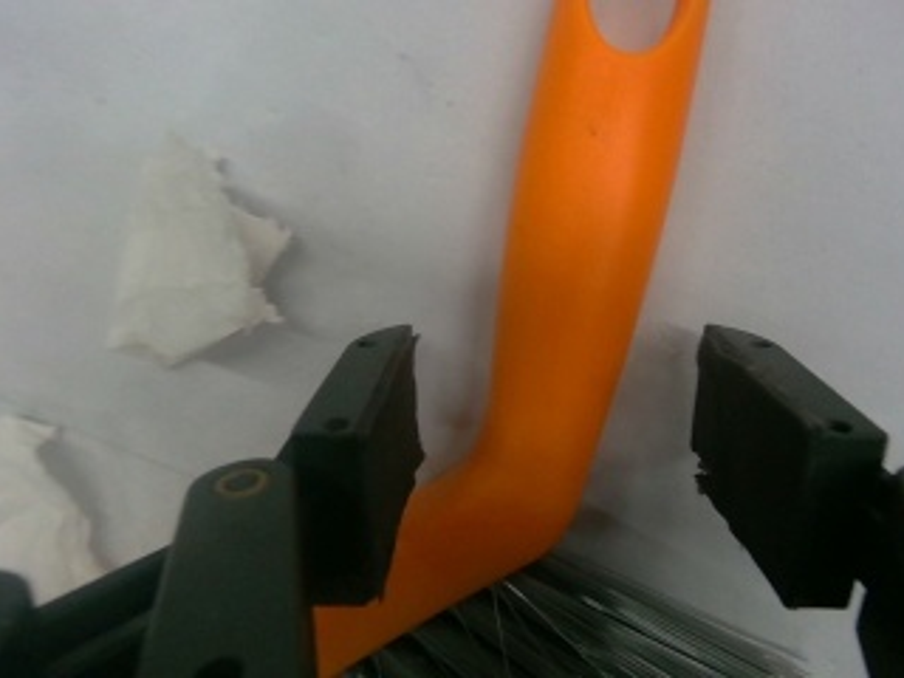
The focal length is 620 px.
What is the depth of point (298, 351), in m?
0.111
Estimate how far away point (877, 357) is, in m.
0.110
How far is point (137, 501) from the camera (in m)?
0.114
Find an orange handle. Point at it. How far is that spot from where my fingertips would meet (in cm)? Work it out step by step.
Where the fingertips would meet: at (549, 385), depth ≈ 11.2 cm
Orange handle: at (487, 515), depth ≈ 9.9 cm
Forward = object depth − fingertip depth = 9.9 − 11.2 = -1.3 cm
Right of the fingertips ≈ -1.1 cm
Down from the fingertips ≈ 2.0 cm
Straight-line distance = √(forward² + right² + down²) = √((-1.3)² + (-1.1)² + 2.0²) = 2.6 cm
